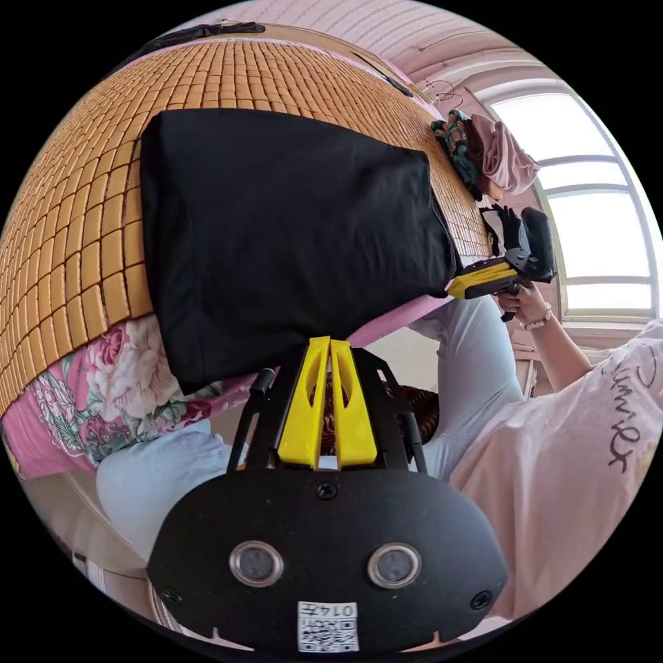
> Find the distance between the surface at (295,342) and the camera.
Maybe 7.5 in.
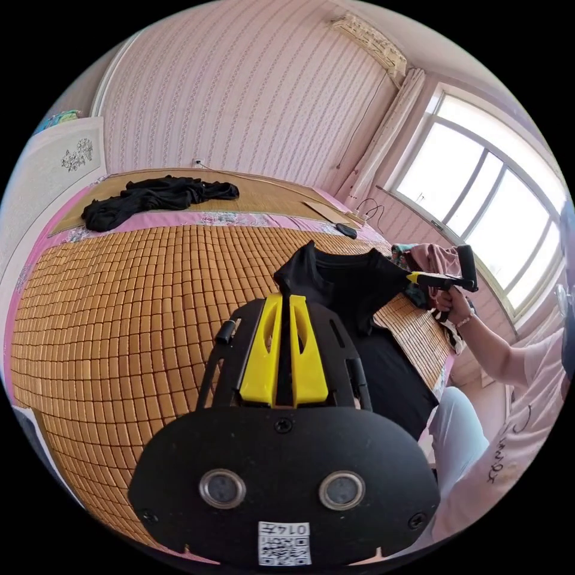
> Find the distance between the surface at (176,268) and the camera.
Maybe 16.2 in.
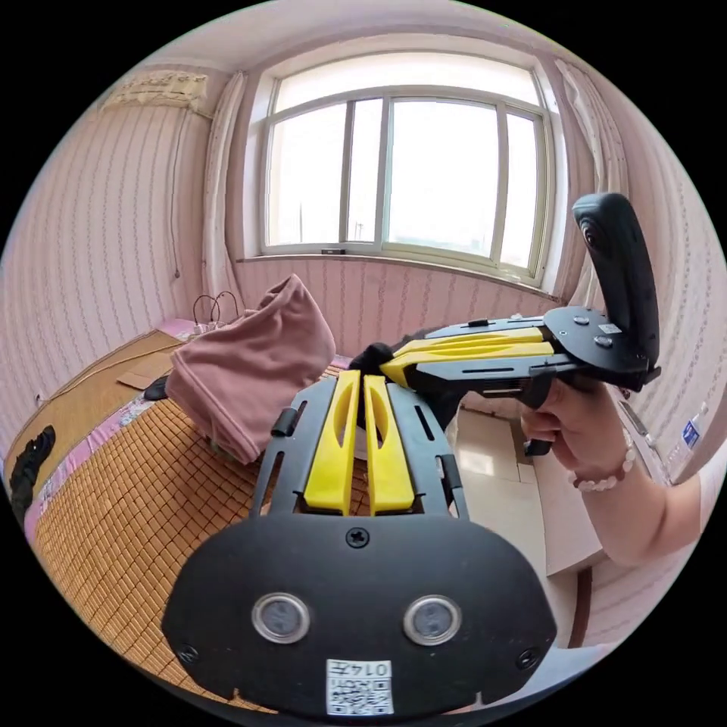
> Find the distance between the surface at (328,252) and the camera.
Maybe 54.3 in.
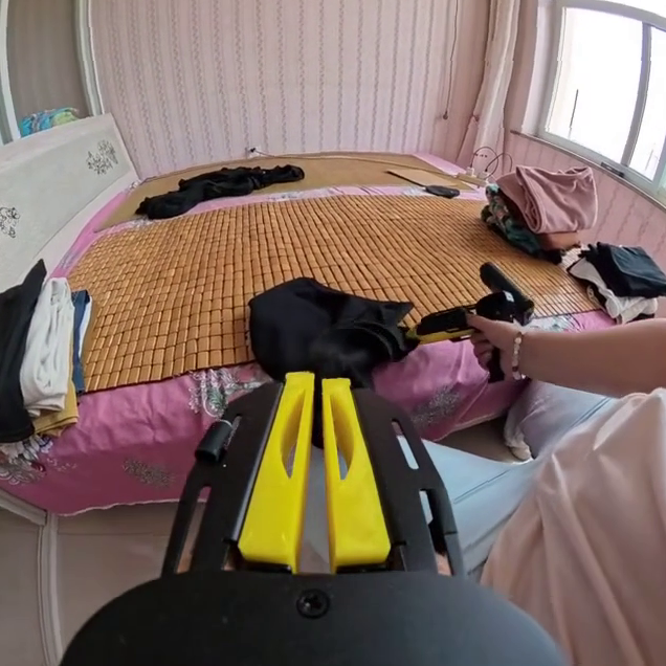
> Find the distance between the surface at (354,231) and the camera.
Maybe 39.5 in.
